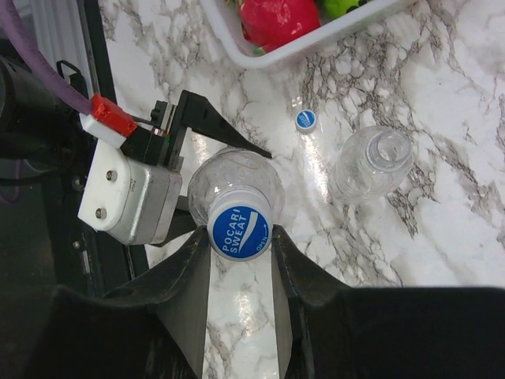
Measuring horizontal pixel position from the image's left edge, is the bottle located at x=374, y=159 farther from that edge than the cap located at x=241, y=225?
Yes

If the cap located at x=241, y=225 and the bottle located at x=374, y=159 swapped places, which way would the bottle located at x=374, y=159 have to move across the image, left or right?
Left

